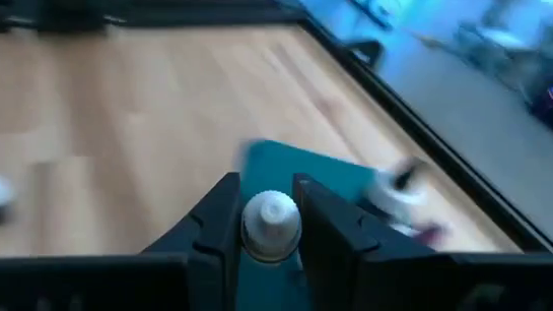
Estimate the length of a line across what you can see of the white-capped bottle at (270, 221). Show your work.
True size ≈ 2.0 cm
Opposite edges: (270, 190), (270, 262)
Apparent size = 262 - 190 = 72 px
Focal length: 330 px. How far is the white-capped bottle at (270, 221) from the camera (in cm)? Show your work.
Distance = focal length × true size / apparent size = 330 × 2.0 / 72 = 9.2 cm
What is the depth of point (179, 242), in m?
0.063
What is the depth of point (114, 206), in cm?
26.1
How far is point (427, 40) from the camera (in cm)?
278.1
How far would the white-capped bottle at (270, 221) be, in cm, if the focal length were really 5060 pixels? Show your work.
Distance = focal length × true size / apparent size = 5060 × 2.0 / 72 = 140.6 cm
